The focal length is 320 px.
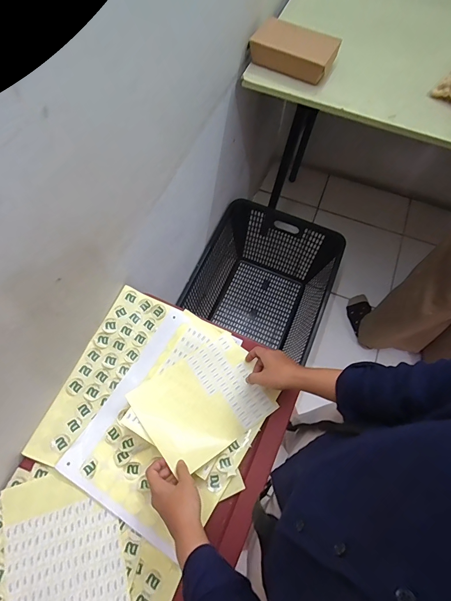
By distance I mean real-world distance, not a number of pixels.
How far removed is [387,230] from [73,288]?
161.3cm

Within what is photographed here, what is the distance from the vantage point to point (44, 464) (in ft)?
1.740

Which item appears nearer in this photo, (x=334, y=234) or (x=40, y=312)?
(x=40, y=312)

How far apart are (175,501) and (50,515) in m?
0.238

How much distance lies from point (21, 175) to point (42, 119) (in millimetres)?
61

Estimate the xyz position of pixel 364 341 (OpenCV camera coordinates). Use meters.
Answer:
(0.556, 0.165, 1.294)

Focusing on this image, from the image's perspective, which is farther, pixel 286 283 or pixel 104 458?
pixel 286 283

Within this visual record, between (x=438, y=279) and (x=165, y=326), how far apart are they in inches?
28.34

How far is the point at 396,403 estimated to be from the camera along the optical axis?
35.6cm

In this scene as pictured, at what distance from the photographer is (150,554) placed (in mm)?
494

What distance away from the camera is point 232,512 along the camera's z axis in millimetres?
508

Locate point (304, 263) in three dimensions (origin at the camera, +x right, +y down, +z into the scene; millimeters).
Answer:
(333, -156, 1355)

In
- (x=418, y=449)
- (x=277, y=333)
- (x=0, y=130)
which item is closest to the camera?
(x=418, y=449)

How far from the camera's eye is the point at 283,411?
564 mm

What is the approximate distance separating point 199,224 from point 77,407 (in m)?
0.597

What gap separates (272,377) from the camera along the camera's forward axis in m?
0.498

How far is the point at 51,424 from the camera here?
1.795 ft

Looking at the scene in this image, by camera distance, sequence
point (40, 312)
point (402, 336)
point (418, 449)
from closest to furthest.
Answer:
point (418, 449), point (40, 312), point (402, 336)

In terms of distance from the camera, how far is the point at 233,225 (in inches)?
51.02

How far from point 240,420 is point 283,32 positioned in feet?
2.771

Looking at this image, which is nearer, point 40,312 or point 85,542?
point 40,312

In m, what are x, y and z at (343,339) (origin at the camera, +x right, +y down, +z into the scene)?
(0.485, 0.160, 1.336)

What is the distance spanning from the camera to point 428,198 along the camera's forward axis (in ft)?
5.612
